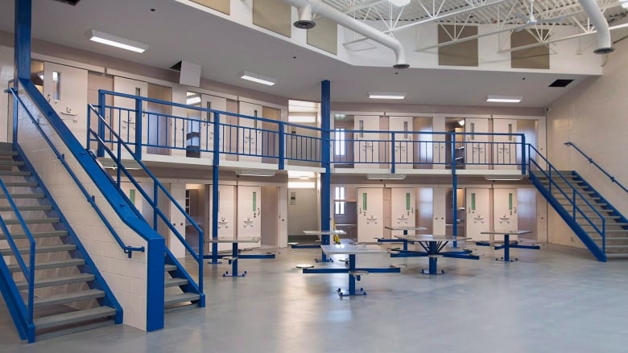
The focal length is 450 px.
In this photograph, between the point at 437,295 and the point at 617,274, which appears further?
the point at 617,274

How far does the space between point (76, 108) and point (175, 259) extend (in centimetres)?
603

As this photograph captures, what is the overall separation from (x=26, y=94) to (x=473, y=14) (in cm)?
1221

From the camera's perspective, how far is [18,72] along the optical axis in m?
7.89

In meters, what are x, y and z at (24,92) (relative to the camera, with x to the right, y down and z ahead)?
(-4.98, -1.44, 7.73)

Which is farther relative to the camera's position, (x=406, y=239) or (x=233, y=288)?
(x=406, y=239)

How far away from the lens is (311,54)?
12.0 m

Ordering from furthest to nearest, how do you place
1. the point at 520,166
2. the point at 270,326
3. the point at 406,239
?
the point at 520,166 → the point at 406,239 → the point at 270,326

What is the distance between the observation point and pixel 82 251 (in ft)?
20.9

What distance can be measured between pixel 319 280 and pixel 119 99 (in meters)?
7.22

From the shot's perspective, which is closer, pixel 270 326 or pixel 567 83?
pixel 270 326

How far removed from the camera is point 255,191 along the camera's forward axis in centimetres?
1507

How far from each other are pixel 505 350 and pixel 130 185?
33.4ft

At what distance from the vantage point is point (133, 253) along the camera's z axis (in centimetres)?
568

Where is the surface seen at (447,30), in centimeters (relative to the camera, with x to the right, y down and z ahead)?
(416, -455, 1403)

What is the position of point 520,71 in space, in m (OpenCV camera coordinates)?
(6.46, -3.27, 14.05)

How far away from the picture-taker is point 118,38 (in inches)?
405

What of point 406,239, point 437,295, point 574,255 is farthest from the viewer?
point 574,255

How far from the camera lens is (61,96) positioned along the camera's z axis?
1076cm

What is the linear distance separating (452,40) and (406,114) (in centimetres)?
448

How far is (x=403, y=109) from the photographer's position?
56.6ft

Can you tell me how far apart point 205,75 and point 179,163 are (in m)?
3.87

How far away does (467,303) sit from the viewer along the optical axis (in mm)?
7117
